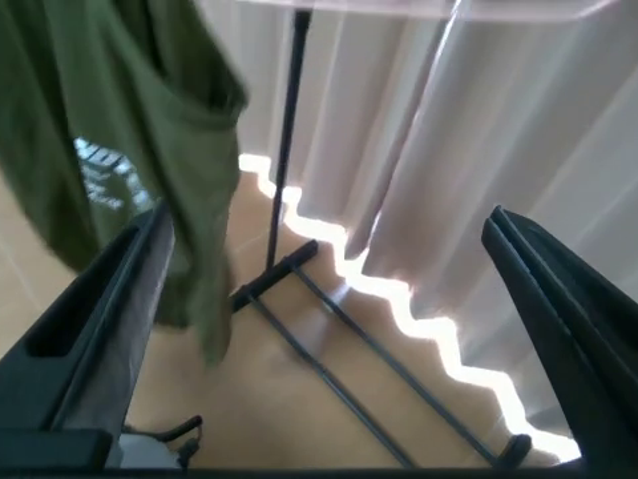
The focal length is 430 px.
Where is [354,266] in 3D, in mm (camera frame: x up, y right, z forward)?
(-78, 98, 1232)

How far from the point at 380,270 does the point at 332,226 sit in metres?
0.189

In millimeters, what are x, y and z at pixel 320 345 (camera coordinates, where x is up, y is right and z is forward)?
(-266, 4, 1087)

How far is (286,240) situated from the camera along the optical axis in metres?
1.261

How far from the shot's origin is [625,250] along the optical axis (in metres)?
0.743

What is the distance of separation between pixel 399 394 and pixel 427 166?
535 mm

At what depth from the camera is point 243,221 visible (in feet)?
4.244

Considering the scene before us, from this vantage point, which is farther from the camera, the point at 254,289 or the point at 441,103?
the point at 254,289

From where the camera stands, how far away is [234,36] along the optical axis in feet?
3.537

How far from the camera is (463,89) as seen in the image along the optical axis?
0.755m

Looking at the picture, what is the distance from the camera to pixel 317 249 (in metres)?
1.252

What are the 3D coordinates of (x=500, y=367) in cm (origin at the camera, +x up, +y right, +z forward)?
(-31.9, 44.8, 108.5)

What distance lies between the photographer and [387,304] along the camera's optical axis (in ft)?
3.845

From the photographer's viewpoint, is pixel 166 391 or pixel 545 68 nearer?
pixel 545 68

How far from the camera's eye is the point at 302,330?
3.629 feet

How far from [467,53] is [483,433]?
2.657ft

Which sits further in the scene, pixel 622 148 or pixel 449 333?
pixel 449 333

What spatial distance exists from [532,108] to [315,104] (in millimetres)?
500

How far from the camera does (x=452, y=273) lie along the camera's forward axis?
103.2 centimetres

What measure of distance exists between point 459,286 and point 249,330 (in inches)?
20.82

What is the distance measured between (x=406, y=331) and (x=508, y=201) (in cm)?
45.2
